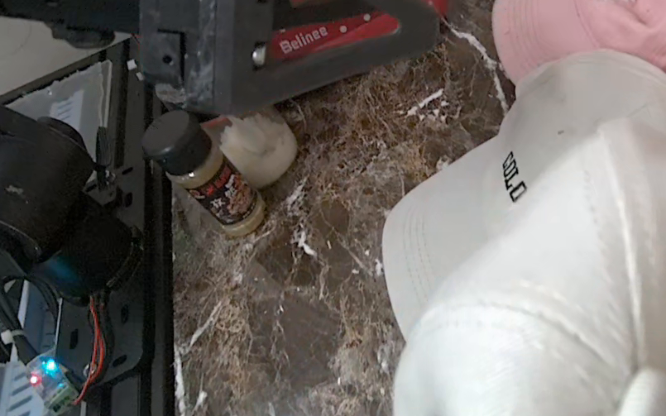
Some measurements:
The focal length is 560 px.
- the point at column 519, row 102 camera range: 14.6 inches.
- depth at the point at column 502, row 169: 14.3 inches.
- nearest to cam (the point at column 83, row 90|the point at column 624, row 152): The point at column 624, row 152.
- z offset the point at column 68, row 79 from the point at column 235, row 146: 8.9 inches.
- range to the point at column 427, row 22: 7.8 inches.
